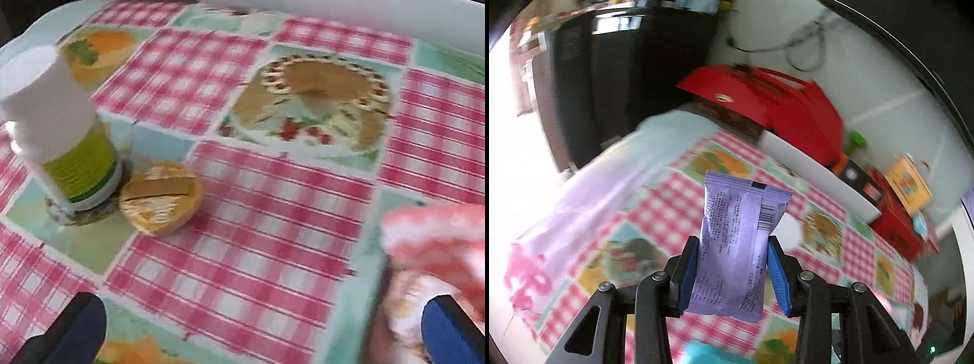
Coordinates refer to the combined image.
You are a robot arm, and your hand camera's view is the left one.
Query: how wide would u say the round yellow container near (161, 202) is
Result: ~0.049m.
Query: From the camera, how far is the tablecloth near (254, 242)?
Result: ~0.213m.
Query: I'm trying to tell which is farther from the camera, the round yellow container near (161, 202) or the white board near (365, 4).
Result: The white board.
